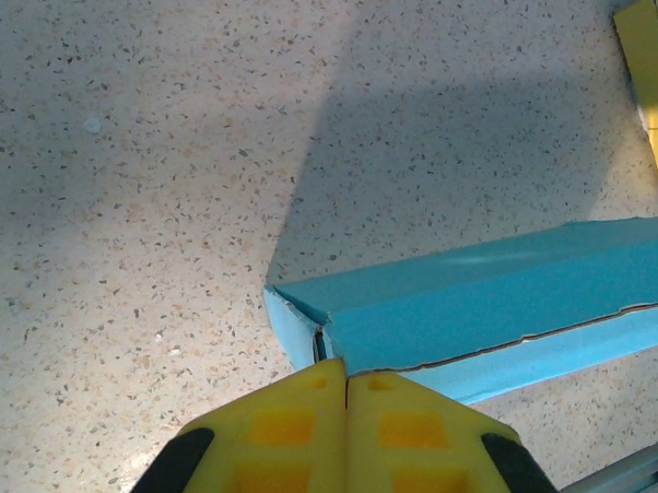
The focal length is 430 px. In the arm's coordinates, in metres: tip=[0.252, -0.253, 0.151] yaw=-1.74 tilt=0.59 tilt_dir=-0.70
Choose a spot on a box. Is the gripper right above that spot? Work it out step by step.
Box: pixel (478, 323)
Going straight down, the gripper lands at: (278, 315)
Error right in the picture ≈ 0.040 m
Error up in the picture ≈ 0.011 m
Picture right, in the arm's axes = (cos(yaw), sin(yaw)) = (cos(-1.74), sin(-1.74)) = (-0.168, -0.986)
Picture up, in the arm's axes = (-sin(yaw), cos(yaw)) = (0.986, -0.168)
Move = error right × picture right + error up × picture up = 0.040 × (-0.168, -0.986) + 0.011 × (0.986, -0.168) = (0.004, -0.041) m
Target = tip + move = (0.252, -0.253) + (0.004, -0.041) = (0.256, -0.294) m
Length of the move = √(0.004² + (-0.041)²) = 0.041 m
Lined up (within 0.02 m)? 0.041 ≥ 0.02, so no
